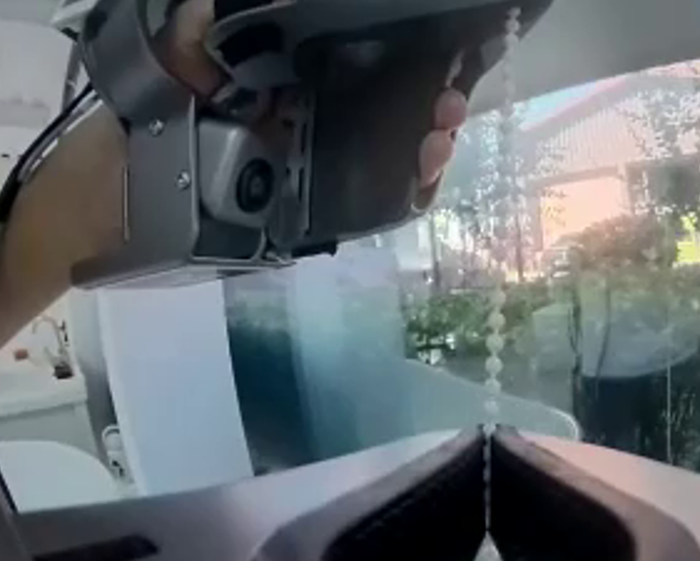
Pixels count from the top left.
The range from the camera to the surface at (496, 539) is 3 in.
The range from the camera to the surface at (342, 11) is 4 in.
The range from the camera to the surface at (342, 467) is 3 in.
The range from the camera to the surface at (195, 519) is 2 in.
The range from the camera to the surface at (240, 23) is 5 in.
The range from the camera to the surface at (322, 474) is 3 in.
